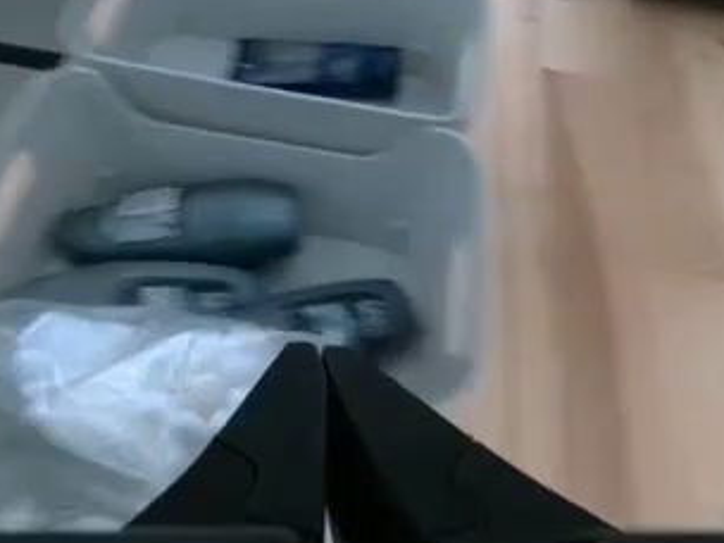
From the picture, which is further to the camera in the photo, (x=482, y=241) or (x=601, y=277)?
(x=601, y=277)

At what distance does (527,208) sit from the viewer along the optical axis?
42.7 cm

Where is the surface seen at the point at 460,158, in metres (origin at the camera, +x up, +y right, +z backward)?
(0.047, 0.039, -0.328)

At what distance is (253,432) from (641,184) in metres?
0.415

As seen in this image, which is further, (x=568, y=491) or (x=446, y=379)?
(x=568, y=491)

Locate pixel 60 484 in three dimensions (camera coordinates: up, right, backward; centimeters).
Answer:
(-8.3, -11.7, -28.7)

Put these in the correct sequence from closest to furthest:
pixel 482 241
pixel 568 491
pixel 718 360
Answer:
pixel 482 241 → pixel 568 491 → pixel 718 360

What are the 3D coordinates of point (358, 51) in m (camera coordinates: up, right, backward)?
(0.126, -0.003, -0.442)

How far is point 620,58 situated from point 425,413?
0.492 metres

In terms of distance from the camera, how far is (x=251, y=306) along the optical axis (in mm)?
314

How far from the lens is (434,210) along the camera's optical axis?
1.149 feet

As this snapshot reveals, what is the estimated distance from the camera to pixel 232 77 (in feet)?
1.463

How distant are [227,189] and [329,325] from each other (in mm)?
82

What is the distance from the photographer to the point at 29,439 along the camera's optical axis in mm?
284

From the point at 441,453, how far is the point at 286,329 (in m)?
0.232

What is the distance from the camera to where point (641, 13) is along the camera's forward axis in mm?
559

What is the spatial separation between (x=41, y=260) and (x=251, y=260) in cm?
9.5

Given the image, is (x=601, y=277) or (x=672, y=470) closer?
(x=672, y=470)

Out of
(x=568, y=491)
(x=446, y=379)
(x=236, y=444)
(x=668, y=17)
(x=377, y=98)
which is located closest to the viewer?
(x=236, y=444)

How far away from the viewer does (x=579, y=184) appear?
0.445m

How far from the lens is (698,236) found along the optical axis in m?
0.434

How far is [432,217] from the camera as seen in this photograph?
0.353 meters
